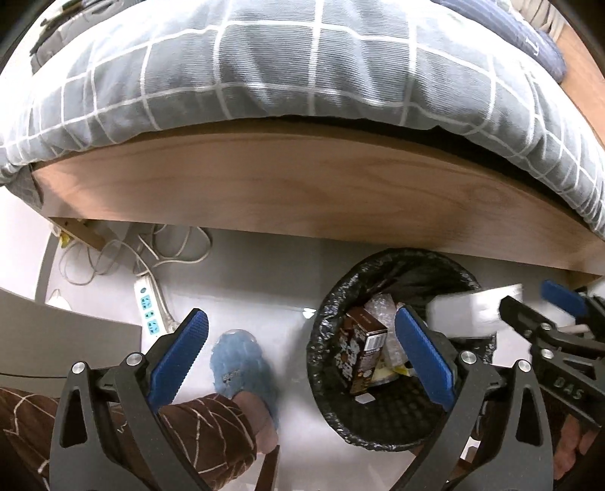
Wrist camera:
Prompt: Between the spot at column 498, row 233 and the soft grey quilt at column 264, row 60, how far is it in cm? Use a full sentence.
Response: distance from the soft grey quilt at column 264, row 60 to the spot at column 498, row 233 is roughly 31.0 cm

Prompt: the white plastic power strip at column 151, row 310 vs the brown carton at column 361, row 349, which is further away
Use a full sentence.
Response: Depth comparison of the white plastic power strip at column 151, row 310 and the brown carton at column 361, row 349: the farther is the white plastic power strip.

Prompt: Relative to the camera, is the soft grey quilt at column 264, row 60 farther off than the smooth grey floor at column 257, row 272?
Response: nope

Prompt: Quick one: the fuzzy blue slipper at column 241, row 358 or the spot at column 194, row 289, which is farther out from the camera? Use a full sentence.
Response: Of the pair the spot at column 194, row 289 and the fuzzy blue slipper at column 241, row 358, the one farther out is the spot at column 194, row 289.

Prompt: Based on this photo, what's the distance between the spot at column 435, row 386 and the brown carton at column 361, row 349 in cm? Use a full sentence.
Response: The Euclidean distance from the spot at column 435, row 386 to the brown carton at column 361, row 349 measures 31.0 cm.

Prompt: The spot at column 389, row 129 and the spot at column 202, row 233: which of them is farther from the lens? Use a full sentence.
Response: Seen from the camera, of the spot at column 389, row 129 and the spot at column 202, row 233 the further one is the spot at column 202, row 233.

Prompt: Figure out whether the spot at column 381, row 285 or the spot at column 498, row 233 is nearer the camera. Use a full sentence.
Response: Between the spot at column 498, row 233 and the spot at column 381, row 285, the one that comes first in depth is the spot at column 498, row 233.

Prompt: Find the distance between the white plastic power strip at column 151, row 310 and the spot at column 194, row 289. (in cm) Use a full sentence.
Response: The segment joining the white plastic power strip at column 151, row 310 and the spot at column 194, row 289 has a length of 12.7 cm.

